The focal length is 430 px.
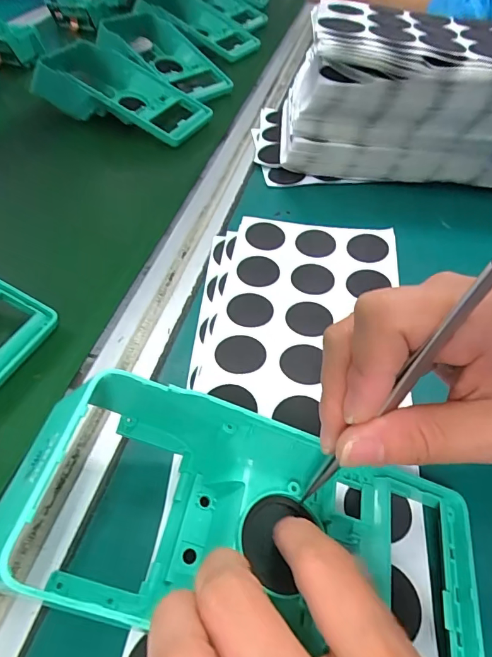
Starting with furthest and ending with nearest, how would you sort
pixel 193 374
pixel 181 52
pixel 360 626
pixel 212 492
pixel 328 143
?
pixel 181 52 → pixel 328 143 → pixel 193 374 → pixel 212 492 → pixel 360 626

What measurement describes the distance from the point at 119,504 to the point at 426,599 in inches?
5.37

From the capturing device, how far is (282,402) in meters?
0.229

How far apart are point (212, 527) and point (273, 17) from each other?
46.08 inches

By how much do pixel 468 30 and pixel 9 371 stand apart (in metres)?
0.423

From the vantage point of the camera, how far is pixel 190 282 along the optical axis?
11.86 inches

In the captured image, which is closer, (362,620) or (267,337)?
(362,620)

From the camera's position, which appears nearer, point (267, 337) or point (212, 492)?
point (212, 492)

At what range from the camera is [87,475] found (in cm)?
21.1

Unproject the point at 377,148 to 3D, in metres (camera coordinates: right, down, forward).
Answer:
(0.109, -0.150, 0.359)

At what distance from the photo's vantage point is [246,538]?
173mm

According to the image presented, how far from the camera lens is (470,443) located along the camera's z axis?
0.138 m

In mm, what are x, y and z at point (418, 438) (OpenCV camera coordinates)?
(56, 35, 140)

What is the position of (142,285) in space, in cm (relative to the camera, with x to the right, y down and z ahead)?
(-7.2, -3.0, 30.4)

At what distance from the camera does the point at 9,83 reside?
0.573 meters

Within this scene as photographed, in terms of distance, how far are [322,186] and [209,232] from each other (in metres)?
0.123

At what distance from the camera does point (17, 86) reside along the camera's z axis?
1.916 ft

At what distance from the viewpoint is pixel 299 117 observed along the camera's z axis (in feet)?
1.127

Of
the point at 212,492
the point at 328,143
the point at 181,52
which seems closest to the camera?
the point at 212,492

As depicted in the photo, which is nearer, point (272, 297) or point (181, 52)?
point (272, 297)

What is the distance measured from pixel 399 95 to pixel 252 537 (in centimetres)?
31.4

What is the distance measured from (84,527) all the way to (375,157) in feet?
1.126

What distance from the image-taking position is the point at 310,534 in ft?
0.475
